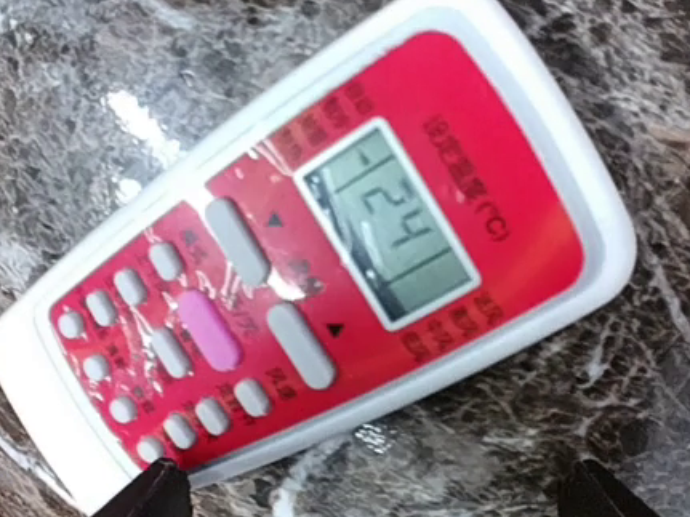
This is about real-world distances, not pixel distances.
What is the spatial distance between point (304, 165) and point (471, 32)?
3.0 centimetres

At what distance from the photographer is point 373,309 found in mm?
80

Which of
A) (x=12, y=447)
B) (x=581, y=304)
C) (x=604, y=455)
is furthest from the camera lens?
(x=12, y=447)

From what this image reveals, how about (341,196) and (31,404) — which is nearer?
(341,196)

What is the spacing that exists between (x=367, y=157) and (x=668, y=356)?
0.211ft

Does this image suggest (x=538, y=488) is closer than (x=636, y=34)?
No

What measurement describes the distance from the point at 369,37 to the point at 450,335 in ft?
0.14

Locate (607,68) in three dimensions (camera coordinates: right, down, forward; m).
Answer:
(0.042, -0.030, 0.078)

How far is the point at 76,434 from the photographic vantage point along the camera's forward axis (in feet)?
0.35

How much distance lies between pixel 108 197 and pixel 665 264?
10.9cm

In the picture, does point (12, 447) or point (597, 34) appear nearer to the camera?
point (597, 34)

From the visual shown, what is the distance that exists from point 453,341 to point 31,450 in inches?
5.27

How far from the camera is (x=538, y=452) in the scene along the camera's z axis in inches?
3.82

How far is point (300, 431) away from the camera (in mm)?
89

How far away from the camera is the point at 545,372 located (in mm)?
93

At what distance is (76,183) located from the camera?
0.11 m

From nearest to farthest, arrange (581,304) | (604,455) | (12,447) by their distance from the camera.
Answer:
(581,304) < (604,455) < (12,447)

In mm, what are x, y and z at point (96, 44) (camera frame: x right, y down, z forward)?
(-53, -44, 102)

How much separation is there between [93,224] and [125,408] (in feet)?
0.13

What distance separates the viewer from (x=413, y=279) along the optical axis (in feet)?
0.26

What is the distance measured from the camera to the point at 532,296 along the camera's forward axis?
0.07 meters

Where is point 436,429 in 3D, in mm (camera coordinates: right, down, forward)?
(17, 33, 101)

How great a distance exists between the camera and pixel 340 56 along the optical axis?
0.07 metres
